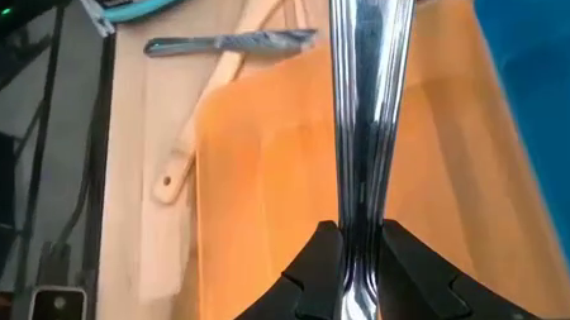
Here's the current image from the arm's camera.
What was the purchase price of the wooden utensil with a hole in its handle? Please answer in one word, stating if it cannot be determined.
Indeterminable
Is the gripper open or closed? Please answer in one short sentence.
The gripper is closed around a shiny metal object.
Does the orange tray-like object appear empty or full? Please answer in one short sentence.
The visible part of the orange object appears empty.
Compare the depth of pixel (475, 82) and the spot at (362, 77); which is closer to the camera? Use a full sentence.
Out of pixel (475, 82) and the spot at (362, 77), closest to the camera is the spot at (362, 77).
